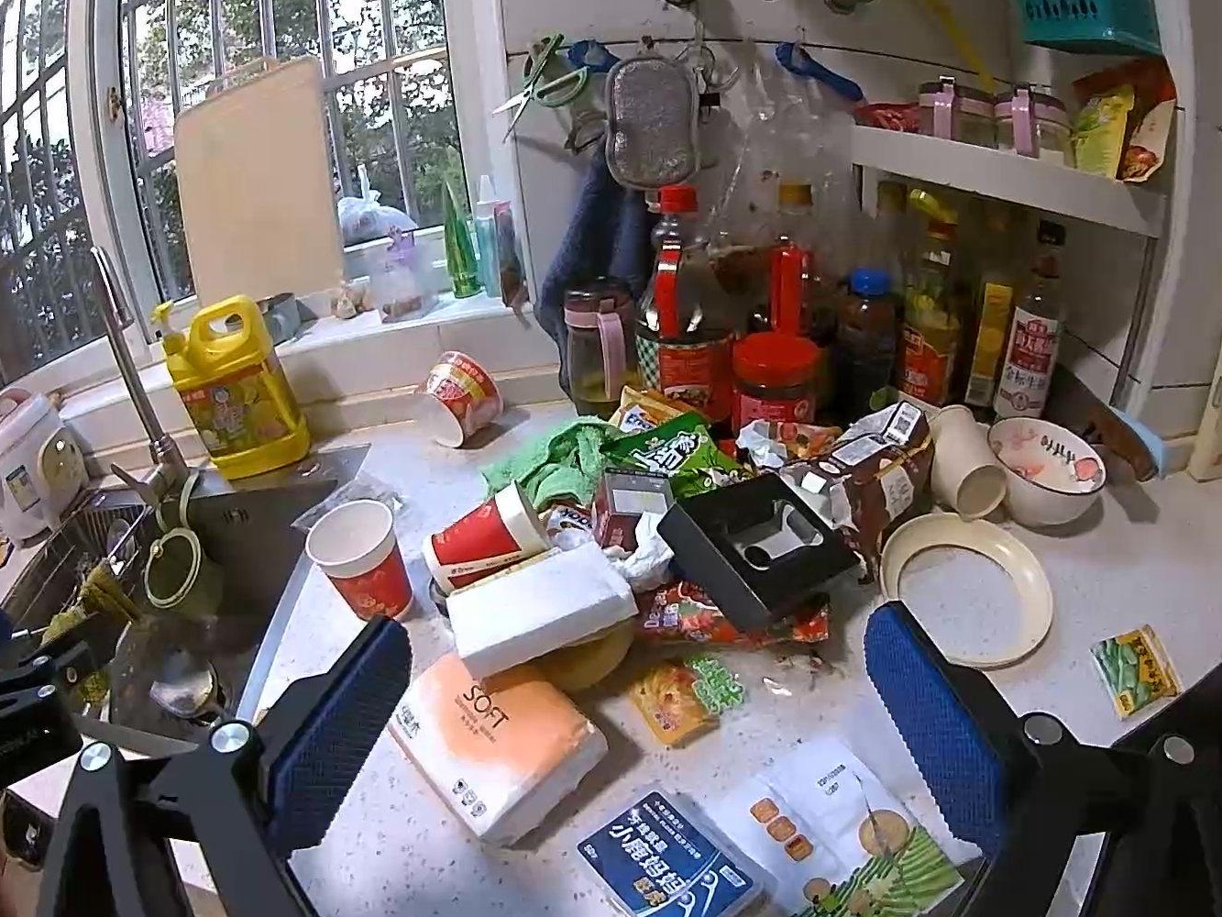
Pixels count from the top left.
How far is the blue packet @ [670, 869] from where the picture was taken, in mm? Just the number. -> 218
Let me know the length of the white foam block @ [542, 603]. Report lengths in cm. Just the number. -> 9.9
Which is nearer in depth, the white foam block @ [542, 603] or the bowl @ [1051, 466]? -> white foam block
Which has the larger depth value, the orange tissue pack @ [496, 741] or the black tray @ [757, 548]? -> black tray
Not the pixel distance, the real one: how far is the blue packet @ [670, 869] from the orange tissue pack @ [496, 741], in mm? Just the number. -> 114
